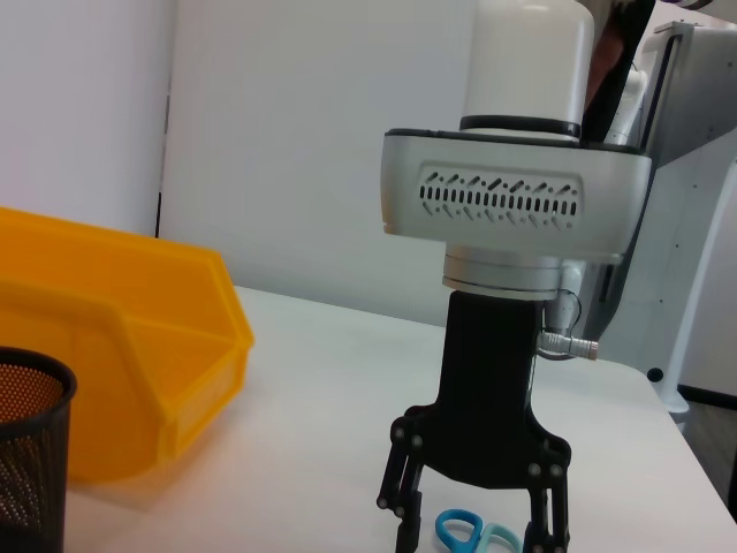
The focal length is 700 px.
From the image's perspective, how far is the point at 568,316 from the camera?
1898 mm

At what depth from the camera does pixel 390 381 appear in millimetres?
631

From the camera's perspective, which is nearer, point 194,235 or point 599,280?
point 194,235

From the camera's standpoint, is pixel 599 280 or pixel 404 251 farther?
pixel 599 280

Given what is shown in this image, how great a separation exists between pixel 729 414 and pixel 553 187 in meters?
2.91

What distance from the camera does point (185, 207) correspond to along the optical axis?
0.87 meters

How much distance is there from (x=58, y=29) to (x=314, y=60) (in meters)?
0.28

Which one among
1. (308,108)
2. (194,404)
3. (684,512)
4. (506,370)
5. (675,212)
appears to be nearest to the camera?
(506,370)

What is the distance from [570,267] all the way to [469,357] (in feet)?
5.43

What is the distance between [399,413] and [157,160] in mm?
465

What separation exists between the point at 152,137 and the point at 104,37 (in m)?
0.16

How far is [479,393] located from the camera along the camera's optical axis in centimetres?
29.6

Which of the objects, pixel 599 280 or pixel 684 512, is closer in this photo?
pixel 684 512

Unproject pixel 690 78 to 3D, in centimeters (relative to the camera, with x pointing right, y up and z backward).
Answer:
(85.4, 52.2, -184.0)

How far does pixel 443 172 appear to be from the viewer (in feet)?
0.87

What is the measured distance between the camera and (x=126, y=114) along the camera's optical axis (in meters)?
0.76

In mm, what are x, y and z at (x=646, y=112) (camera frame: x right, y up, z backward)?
(774, 456, -1924)

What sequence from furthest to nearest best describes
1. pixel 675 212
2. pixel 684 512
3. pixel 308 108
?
pixel 675 212 → pixel 308 108 → pixel 684 512

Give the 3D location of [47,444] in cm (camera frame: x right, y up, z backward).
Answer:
(-13.1, -6.9, -29.5)

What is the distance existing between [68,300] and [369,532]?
21.5 centimetres

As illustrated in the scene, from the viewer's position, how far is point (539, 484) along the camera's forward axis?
0.30m

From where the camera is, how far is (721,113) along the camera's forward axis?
6.020 feet

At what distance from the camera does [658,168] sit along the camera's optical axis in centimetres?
191.6
